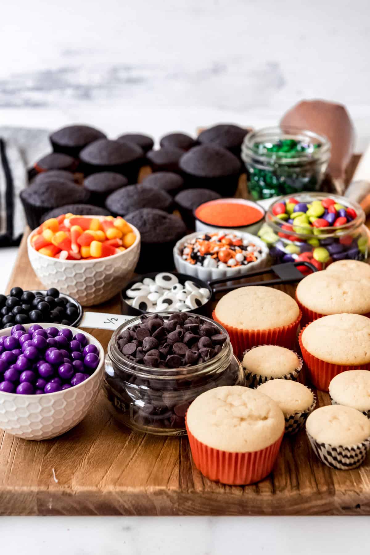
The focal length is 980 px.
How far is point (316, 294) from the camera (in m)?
0.838
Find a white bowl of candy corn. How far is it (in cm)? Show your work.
Pixel: (85, 255)
Edge pixels: (28, 253), (138, 257)
Apparent size = sqrt((138 - 28)^2 + (257 - 253)^2) = 110 px
Real size ≈ 9.9 cm
Depth = focal length * real size / apparent size = 980 * 9.9 / 110 = 88.2 cm
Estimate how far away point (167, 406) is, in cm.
72.1
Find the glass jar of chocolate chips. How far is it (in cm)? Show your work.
Pixel: (166, 369)
Edge pixels: (108, 404), (227, 333)
Apparent size = sqrt((227 - 108)^2 + (404 - 333)^2) = 139 px
Real size ≈ 10.3 cm
Depth = focal length * real size / apparent size = 980 * 10.3 / 139 = 72.6 cm
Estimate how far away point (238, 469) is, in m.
0.683
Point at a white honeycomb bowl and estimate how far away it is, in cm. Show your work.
Pixel: (86, 272)
Edge pixels: (36, 273), (132, 271)
Apparent size = sqrt((132 - 36)^2 + (273 - 271)^2) = 96 px
Real size ≈ 8.7 cm
Depth = focal length * real size / apparent size = 980 * 8.7 / 96 = 88.8 cm
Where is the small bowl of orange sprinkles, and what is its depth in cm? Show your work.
Pixel: (219, 254)
Edge pixels: (174, 256), (268, 252)
Apparent size = sqrt((268 - 174)^2 + (256 - 252)^2) = 94 px
Real size ≈ 9.0 cm
Depth = focal length * real size / apparent size = 980 * 9.0 / 94 = 93.8 cm
